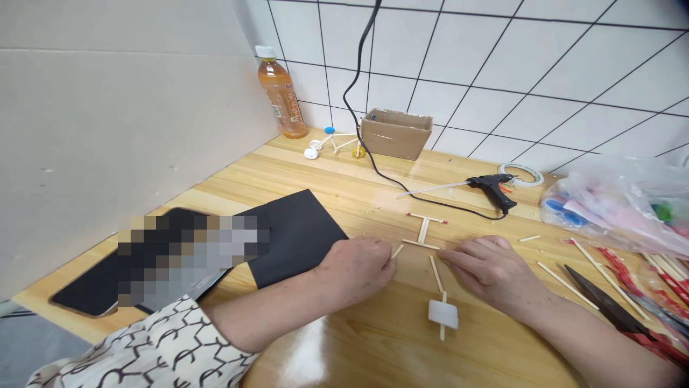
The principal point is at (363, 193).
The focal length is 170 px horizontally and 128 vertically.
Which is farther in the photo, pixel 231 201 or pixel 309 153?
pixel 309 153

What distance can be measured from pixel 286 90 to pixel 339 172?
0.243 meters

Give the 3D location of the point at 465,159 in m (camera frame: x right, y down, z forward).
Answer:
(0.266, -0.118, 0.440)

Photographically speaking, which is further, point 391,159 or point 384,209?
point 391,159

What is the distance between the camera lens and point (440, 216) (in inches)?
12.13

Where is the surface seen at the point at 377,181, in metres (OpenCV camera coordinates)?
(0.029, -0.035, 0.360)

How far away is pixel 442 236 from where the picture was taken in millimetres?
282

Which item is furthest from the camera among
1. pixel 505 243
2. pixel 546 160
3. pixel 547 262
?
pixel 546 160

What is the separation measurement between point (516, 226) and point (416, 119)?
1.175 ft

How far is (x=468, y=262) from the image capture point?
0.660 feet

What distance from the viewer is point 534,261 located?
10.38 inches

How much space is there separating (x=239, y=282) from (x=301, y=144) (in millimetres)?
397

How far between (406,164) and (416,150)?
0.048 meters

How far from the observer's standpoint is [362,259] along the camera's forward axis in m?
0.183

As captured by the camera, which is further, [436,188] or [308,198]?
[436,188]

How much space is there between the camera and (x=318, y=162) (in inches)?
15.54

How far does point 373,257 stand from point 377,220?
0.384 ft

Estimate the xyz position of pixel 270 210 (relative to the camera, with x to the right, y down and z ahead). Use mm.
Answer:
(-165, 38, 298)

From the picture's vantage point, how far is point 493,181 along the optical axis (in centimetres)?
35.2

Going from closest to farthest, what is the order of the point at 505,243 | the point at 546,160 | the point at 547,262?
the point at 505,243 < the point at 547,262 < the point at 546,160

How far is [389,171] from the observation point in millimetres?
386

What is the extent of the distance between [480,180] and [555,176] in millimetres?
227

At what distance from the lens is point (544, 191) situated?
37.7 cm
